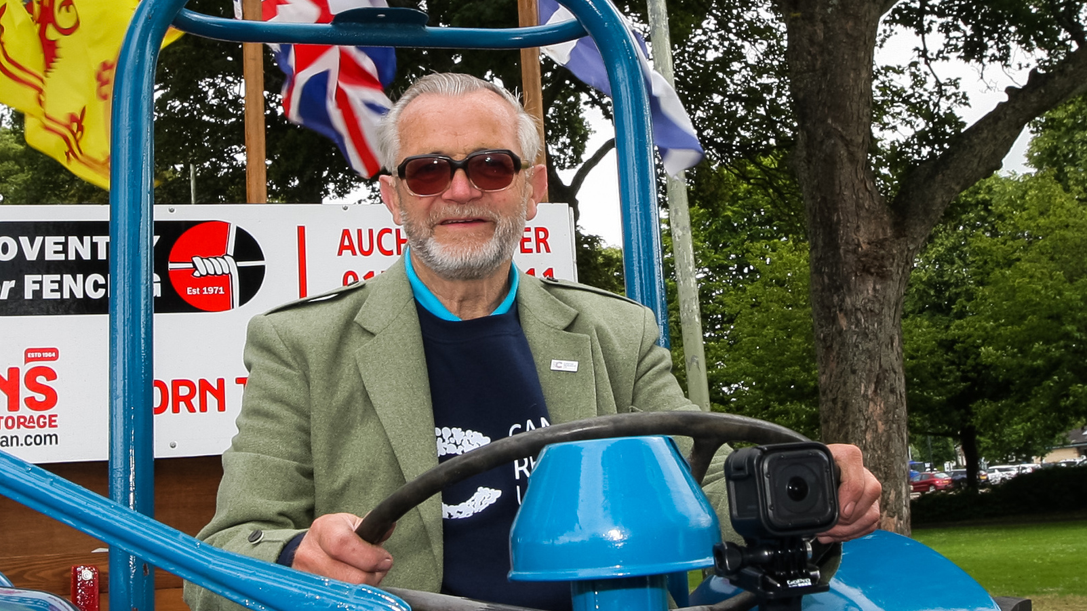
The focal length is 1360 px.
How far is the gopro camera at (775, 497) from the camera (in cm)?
97.1
